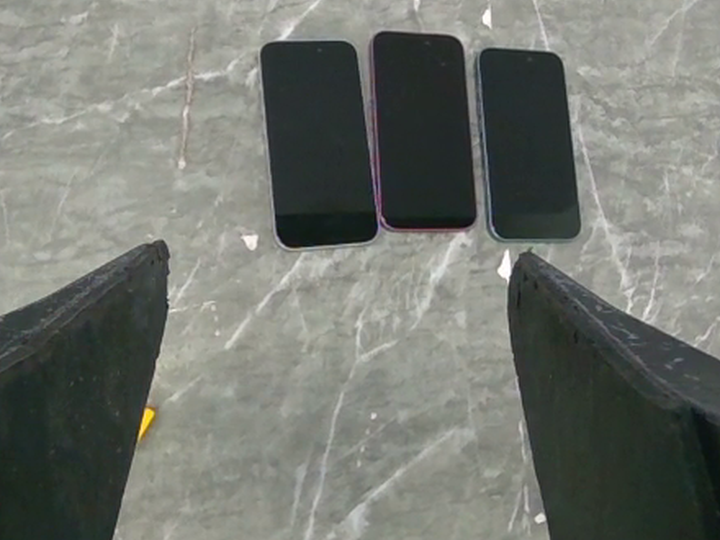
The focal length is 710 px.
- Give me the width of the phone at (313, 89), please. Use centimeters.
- My estimate is 7.0cm.
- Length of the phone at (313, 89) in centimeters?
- 14.4cm.
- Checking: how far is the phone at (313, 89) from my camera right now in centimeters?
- 49.1cm, roughly.
